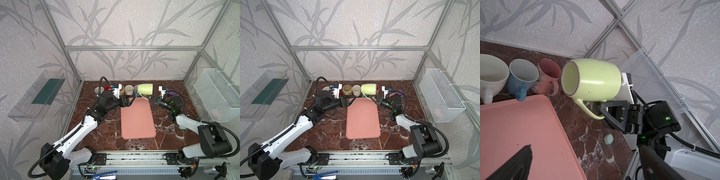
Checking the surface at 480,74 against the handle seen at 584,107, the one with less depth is the handle seen at 584,107.
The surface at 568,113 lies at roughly 47.4 cm from the camera.
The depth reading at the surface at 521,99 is 28.3 cm.
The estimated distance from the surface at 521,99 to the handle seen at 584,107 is 21.6 cm.
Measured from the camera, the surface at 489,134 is 24.0 cm away.
